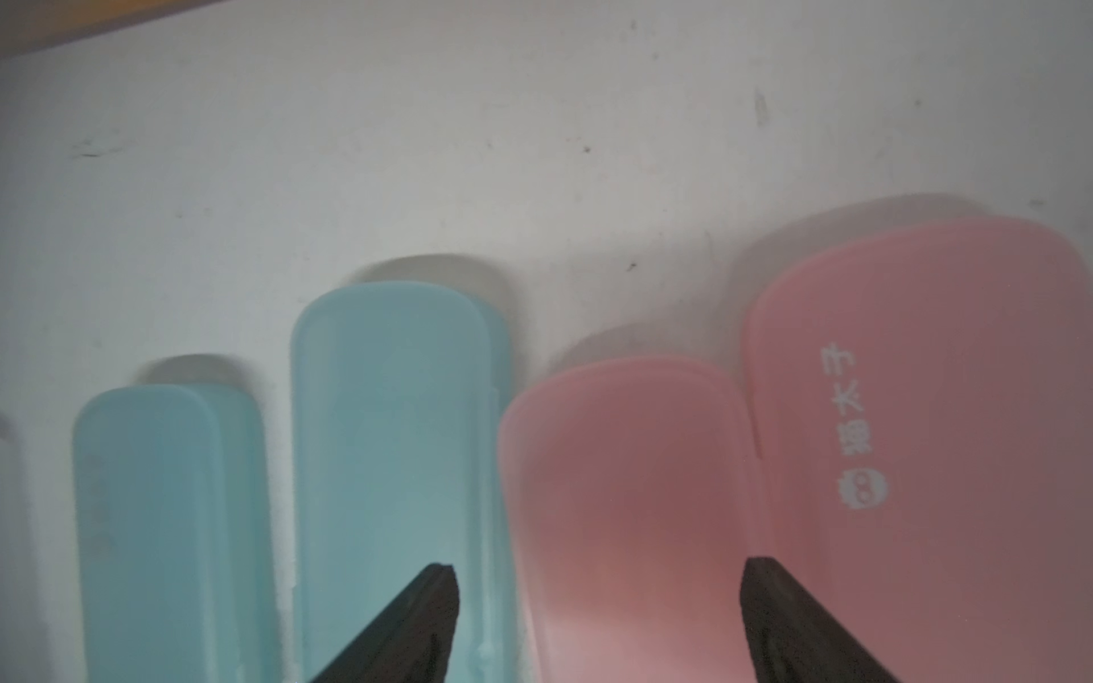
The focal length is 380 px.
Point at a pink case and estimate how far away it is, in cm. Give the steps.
Pixel: (625, 468)
Edge pixels: (513, 545), (765, 509)
Span in the image = √((765 - 513)² + (545 - 509)²) = 255 px
Physical span ≈ 7.7 cm
Depth = focal length × physical span / span in the image = 380 × 7.7 / 255 = 11.5 cm
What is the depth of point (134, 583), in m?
0.15
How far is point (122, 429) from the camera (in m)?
0.15
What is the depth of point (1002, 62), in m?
0.10
